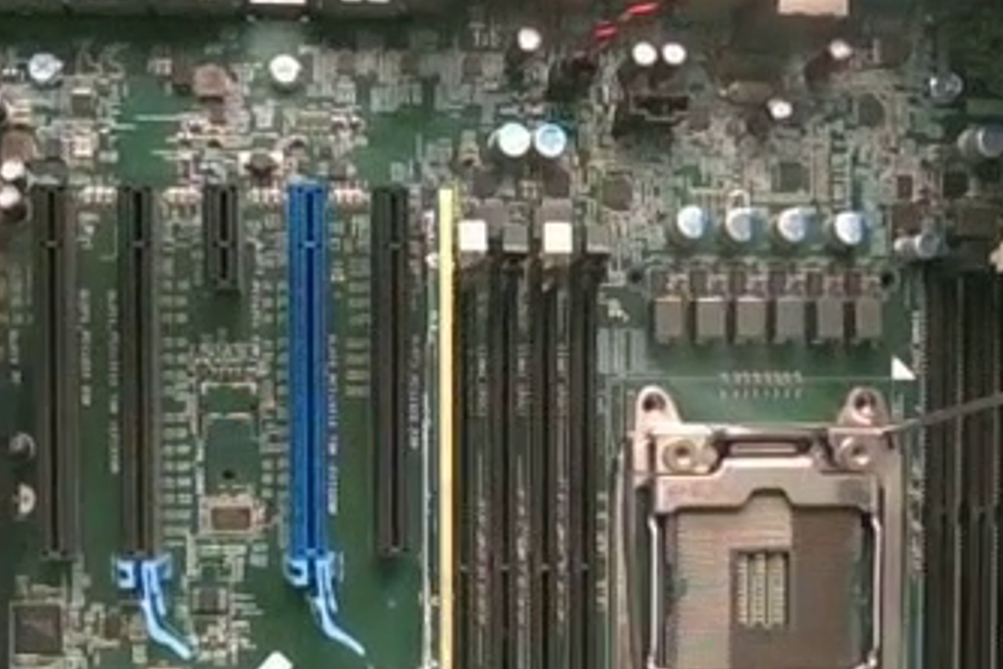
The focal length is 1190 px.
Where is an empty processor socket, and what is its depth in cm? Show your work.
Pixel: (760, 583)
Endpoints: (613, 586), (902, 582)
Span in pixels = √((902 − 613)² + (586 − 582)²) = 289 px
Physical span ≈ 7.7 cm
Distance from the camera = focal length × physical span ÷ span in pixels = 1190 × 7.7 ÷ 289 = 31.7 cm
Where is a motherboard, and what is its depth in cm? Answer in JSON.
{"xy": [227, 311], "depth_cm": 29.5}
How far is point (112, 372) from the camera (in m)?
0.29
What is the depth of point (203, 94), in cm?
29.1
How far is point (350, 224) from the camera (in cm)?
29.7
